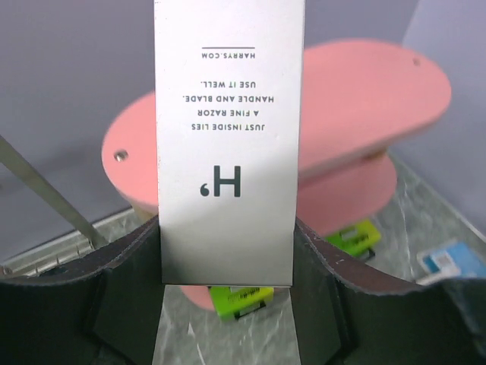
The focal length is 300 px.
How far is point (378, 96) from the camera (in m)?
0.323
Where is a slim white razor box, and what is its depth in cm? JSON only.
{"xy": [228, 55], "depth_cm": 11.2}
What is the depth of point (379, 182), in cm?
45.7
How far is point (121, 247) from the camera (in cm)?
9.6
